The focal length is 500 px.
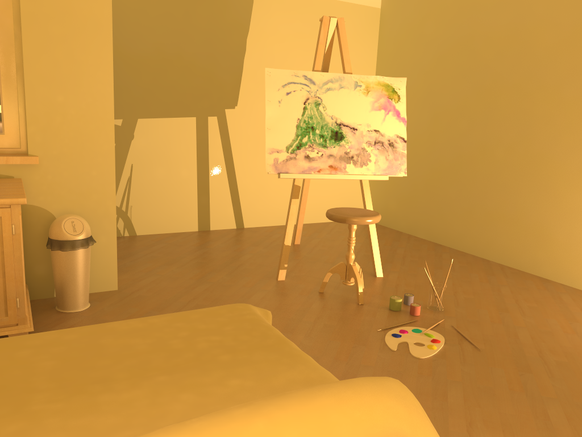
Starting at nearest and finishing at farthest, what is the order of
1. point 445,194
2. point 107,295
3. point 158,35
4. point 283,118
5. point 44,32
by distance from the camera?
point 44,32 < point 107,295 < point 283,118 < point 158,35 < point 445,194

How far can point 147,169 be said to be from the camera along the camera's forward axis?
4.51 meters

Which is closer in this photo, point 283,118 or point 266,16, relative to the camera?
point 283,118

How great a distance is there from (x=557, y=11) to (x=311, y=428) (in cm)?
376

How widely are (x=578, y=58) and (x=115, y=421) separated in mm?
3779

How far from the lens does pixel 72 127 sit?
9.42 ft

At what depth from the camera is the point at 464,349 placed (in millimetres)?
2582

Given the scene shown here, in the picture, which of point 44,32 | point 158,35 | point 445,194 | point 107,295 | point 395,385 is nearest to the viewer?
point 395,385

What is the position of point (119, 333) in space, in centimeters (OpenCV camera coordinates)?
(-54, 36, 160)

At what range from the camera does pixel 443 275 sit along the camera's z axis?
3.82m

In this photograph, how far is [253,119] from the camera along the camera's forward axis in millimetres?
4912

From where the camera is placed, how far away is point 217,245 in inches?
172

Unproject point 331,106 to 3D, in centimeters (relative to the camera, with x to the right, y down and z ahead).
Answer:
(29, -79, 355)

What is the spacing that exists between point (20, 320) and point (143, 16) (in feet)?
9.54

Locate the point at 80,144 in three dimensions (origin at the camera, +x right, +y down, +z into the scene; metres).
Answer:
(-1.21, -0.43, 2.91)

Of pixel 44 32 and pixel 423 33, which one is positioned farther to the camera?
pixel 423 33

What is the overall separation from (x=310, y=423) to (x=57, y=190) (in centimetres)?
235

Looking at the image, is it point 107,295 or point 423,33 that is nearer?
point 107,295

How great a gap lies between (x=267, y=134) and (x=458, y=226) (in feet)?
7.08

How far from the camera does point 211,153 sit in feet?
15.7

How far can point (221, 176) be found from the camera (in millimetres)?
4867

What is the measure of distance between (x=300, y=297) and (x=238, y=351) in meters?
1.71

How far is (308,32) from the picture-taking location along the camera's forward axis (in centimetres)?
502
